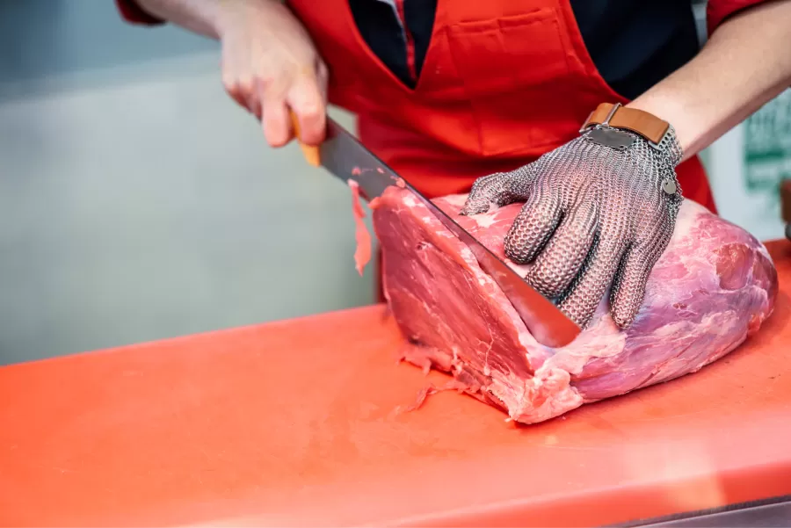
Prompt: Can you estimate how wide the large beef cut near (x=604, y=355) actually is? (Unit: meters) Format: JSON
Response: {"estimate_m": 0.190}

Prompt: What's the grasp width for the glove strap near (x=637, y=126)? (Unit: meters) Format: JSON
Response: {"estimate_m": 0.021}

Prompt: So how far away from us is the metal mesh glove near (x=590, y=219) in this picture? (Unit: meters) Format: JSON
Response: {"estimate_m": 0.867}

